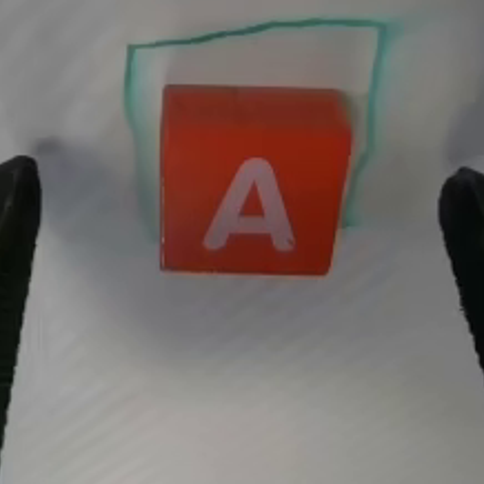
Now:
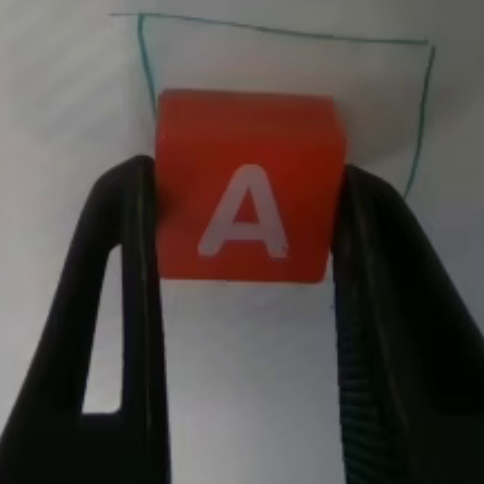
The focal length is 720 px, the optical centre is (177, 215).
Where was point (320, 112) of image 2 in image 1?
moved
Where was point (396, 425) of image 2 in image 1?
on the gripper
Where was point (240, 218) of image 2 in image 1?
moved
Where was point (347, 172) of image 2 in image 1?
on the gripper
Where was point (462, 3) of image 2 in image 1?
out of view
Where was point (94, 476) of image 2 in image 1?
on the gripper
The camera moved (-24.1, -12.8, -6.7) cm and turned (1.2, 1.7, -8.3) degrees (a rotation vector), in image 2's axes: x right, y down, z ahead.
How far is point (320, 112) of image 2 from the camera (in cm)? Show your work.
Match in image 1: it moved, so can't triangulate
Estimated depth ≈ 11.8 cm
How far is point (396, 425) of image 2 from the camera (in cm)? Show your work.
Match in image 1: it moves with the camera, so can't triangulate
Estimated depth ≈ 7.9 cm
